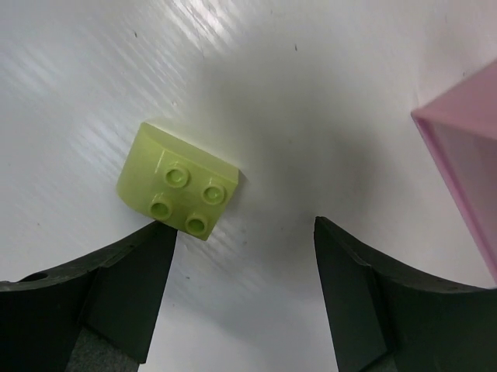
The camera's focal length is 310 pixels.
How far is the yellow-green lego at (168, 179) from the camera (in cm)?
11.9
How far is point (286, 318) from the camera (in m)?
0.177
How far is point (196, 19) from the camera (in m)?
0.118
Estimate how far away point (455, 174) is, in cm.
14.2
